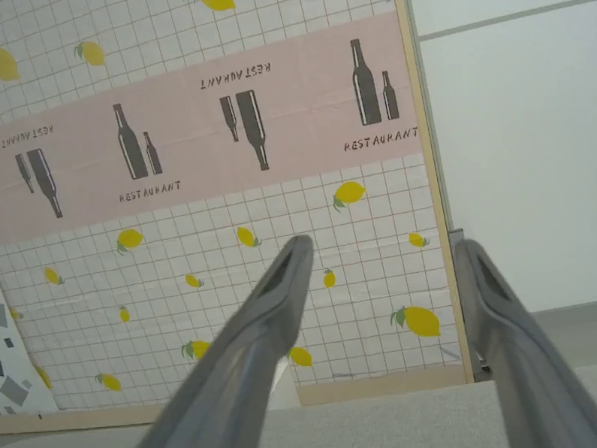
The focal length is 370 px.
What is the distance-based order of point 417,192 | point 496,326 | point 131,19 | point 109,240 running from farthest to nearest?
point 109,240 → point 131,19 → point 417,192 → point 496,326

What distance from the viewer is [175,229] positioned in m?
1.027

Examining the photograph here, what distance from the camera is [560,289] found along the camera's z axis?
0.953 m

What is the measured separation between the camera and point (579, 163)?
869 millimetres

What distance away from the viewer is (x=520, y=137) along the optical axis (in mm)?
899

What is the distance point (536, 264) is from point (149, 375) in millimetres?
1163

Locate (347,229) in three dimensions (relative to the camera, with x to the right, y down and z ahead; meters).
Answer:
(0.121, 0.014, 0.900)

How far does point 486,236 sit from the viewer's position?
0.980 m

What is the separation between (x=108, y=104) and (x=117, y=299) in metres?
0.521

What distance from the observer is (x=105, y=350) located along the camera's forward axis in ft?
3.907

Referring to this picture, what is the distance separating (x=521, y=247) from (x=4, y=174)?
1.431 meters

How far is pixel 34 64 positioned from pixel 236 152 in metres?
0.558

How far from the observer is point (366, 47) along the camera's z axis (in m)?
0.796

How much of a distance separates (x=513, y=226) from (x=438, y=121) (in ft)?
1.193

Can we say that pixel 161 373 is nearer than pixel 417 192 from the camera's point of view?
No

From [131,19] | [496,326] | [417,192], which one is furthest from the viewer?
[131,19]

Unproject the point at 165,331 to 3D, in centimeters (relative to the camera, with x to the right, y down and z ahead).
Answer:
(-35.7, 29.7, 111.5)

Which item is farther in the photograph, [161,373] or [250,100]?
[161,373]

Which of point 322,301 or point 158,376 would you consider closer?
point 322,301

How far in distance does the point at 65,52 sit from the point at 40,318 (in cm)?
75.1

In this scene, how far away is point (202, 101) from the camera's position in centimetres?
92.8

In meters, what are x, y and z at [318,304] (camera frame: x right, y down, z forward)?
(0.054, 0.205, 0.967)

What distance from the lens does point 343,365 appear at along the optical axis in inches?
38.81
